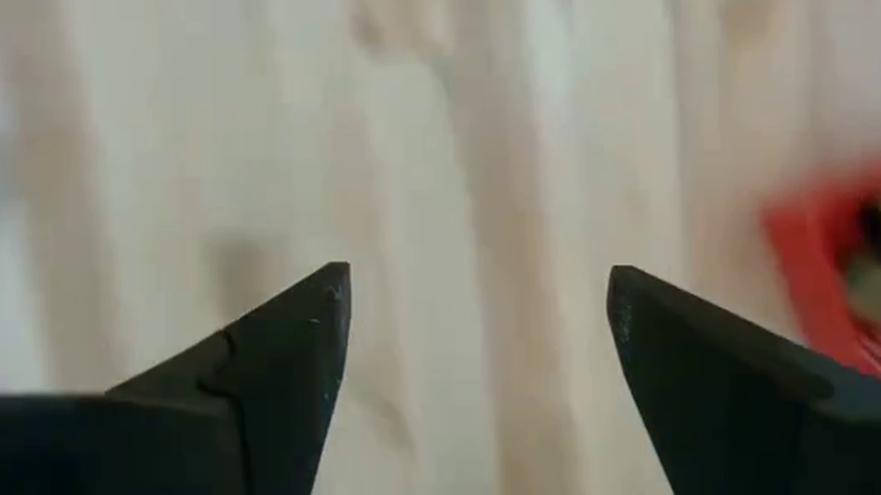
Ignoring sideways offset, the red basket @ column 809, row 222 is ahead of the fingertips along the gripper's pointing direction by 15.2 centimeters.
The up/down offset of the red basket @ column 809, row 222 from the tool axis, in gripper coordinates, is 5.2 centimeters down.
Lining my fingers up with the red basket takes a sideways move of 17.7 centimeters to the right.
